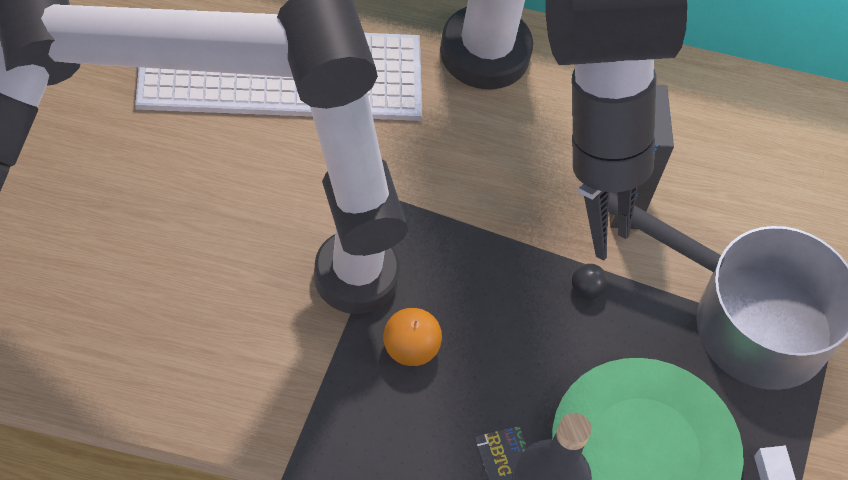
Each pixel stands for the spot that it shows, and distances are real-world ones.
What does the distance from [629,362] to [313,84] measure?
59.2cm

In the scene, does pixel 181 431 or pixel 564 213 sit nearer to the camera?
pixel 181 431

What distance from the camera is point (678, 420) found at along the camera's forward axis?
1750 millimetres

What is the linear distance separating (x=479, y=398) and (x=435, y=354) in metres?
0.072

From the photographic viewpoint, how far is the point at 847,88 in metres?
2.033

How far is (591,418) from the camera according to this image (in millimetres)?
1737

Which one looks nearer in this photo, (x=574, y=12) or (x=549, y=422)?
(x=574, y=12)

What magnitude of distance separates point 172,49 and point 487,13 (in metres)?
0.543

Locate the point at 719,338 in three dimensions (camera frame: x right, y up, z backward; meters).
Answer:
(0.342, -0.114, -1.762)

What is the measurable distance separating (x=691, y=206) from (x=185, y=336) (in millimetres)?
649

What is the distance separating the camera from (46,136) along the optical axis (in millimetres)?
1866

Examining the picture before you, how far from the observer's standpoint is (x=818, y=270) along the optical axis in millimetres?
1822

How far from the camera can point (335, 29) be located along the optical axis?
1369 millimetres

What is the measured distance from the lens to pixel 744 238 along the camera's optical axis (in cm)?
178.8

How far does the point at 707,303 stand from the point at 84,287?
72.5 centimetres

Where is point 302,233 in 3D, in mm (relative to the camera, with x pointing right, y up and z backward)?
(-146, 8, -1832)

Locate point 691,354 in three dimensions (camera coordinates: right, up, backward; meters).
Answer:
(0.317, -0.135, -1.800)

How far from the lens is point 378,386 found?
1738 mm

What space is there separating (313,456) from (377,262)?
23.1 centimetres

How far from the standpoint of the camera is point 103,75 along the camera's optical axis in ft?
6.303

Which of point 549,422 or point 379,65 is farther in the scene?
point 379,65

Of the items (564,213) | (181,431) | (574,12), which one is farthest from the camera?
(564,213)

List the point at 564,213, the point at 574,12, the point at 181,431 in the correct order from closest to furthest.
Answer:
the point at 574,12
the point at 181,431
the point at 564,213
